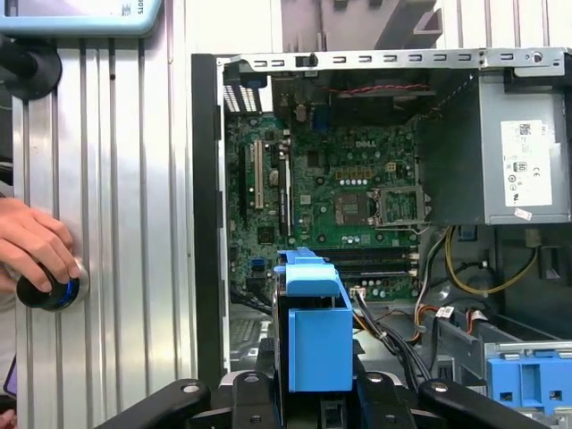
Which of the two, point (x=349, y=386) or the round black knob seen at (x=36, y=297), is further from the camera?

round black knob seen at (x=36, y=297)

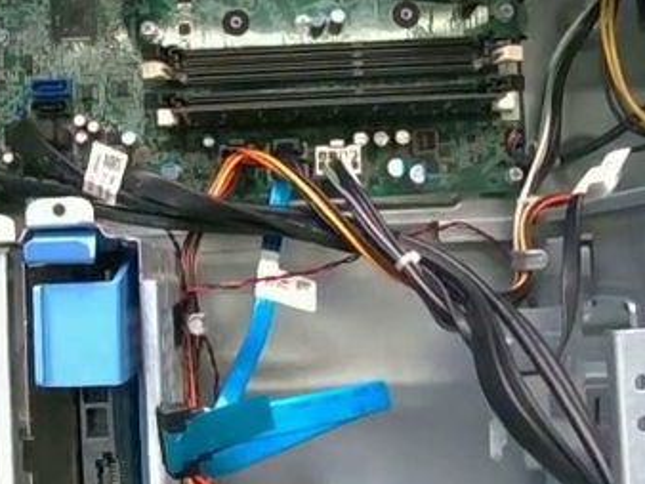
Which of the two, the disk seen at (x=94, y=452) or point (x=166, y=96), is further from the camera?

point (x=166, y=96)

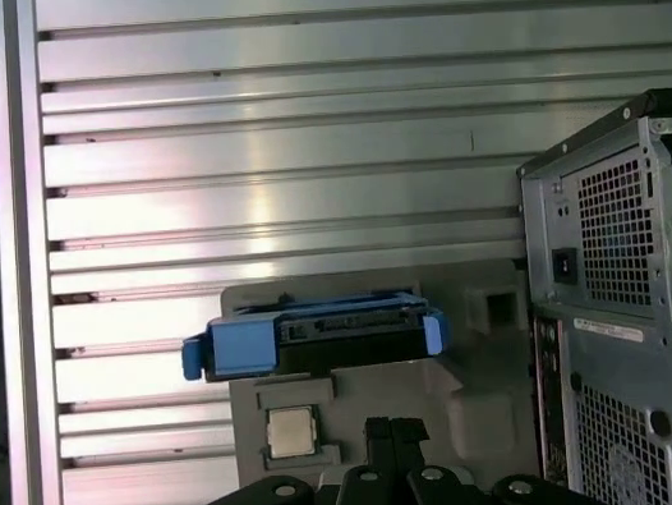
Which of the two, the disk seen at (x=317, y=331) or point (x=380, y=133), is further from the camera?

point (x=380, y=133)

